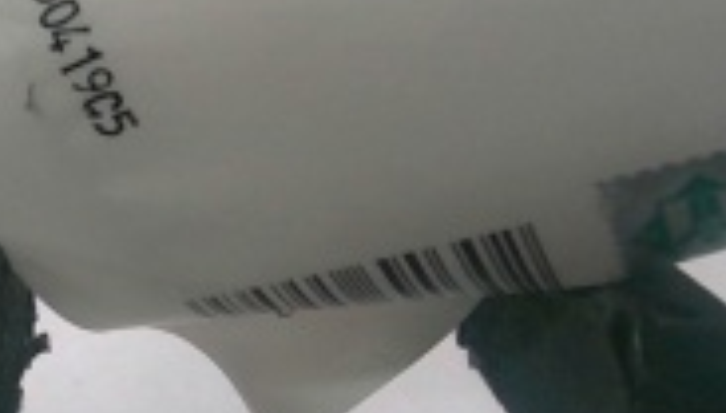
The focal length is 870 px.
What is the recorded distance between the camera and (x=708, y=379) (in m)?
0.077

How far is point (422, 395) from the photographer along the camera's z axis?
0.209m

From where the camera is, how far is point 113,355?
0.767 ft

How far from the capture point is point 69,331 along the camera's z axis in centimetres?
24.6
